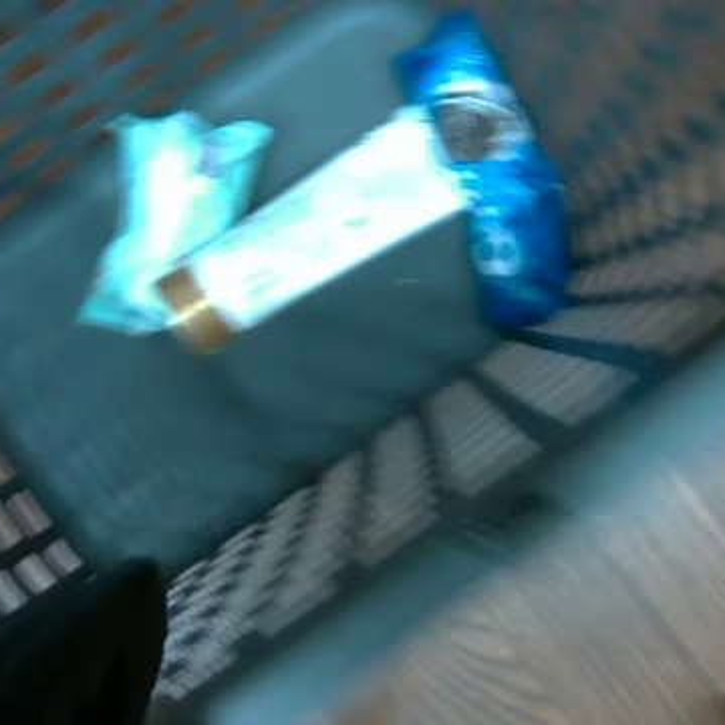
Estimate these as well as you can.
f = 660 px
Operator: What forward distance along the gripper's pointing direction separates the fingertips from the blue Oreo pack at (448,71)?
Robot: 12.7 in
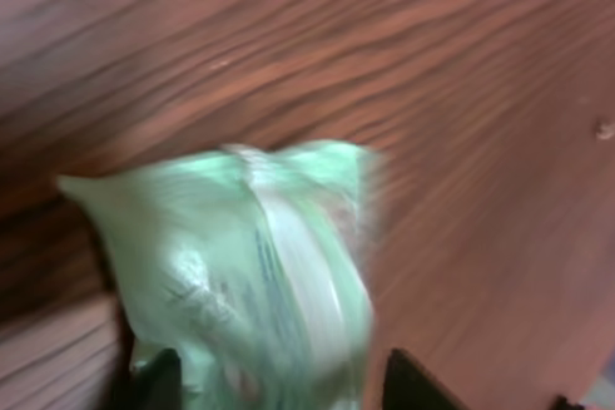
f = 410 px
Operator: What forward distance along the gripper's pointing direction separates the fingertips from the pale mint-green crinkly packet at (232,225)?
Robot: 1.2 in
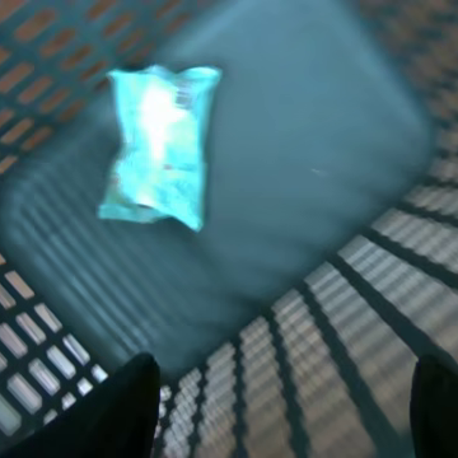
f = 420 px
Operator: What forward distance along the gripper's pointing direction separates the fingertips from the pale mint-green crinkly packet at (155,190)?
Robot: 9.7 in
